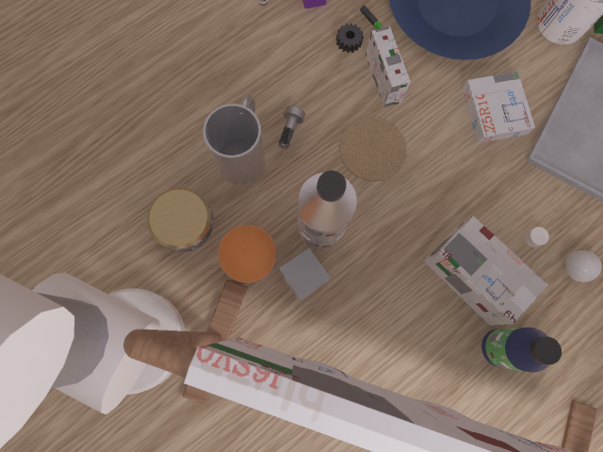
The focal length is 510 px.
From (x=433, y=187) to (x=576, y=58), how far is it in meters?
0.310

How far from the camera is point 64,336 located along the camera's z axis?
321mm

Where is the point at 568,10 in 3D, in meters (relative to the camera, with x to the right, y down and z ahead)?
(0.376, -0.303, 0.715)

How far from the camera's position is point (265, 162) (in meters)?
0.731

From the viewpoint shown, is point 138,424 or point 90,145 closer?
point 138,424

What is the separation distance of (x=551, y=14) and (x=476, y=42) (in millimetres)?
110

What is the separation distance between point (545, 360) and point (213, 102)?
0.553 metres

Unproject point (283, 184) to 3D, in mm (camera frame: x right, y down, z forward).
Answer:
(-26, -60, 728)

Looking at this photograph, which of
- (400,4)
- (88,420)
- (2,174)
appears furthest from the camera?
(400,4)

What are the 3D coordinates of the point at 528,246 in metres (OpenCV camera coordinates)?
(0.319, 0.029, 0.716)

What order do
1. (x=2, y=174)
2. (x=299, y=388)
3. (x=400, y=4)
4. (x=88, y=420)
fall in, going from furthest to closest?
(x=400, y=4) > (x=2, y=174) > (x=88, y=420) > (x=299, y=388)

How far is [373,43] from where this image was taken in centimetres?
72.0

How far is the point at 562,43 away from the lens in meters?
0.776

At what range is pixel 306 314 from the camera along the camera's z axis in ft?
2.262

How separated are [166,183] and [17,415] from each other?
0.452 m

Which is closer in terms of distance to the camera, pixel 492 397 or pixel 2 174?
pixel 492 397

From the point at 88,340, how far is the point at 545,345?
1.535 feet

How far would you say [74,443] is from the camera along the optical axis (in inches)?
25.57

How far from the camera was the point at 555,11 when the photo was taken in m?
0.737

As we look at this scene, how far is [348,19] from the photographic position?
0.786m

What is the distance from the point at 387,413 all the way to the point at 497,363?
0.389m

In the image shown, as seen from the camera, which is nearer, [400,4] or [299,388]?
[299,388]

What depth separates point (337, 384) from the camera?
1.285 feet
